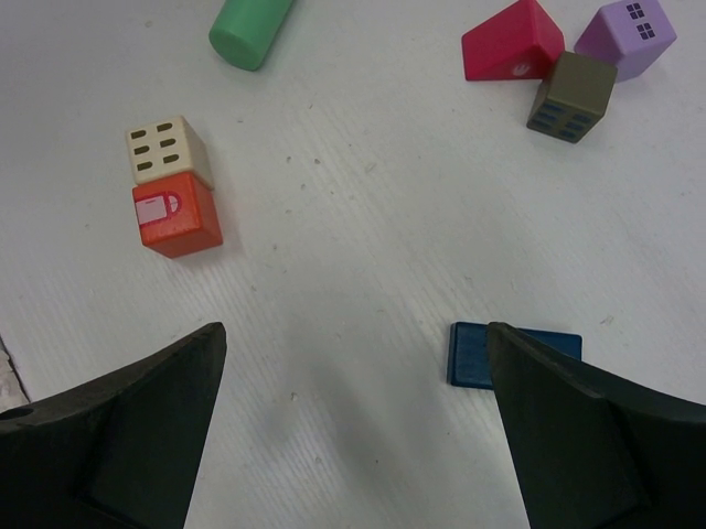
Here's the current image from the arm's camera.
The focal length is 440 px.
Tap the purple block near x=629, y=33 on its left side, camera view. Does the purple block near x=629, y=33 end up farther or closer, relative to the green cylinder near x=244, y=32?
Farther
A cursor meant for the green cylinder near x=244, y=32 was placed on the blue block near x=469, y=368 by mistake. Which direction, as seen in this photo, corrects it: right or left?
Left
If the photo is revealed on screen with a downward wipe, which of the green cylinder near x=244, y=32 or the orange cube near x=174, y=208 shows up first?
The green cylinder
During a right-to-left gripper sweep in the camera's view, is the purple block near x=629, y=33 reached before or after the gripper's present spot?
Before
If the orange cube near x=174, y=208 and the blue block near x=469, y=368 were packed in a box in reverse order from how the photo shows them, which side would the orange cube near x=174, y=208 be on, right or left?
Right
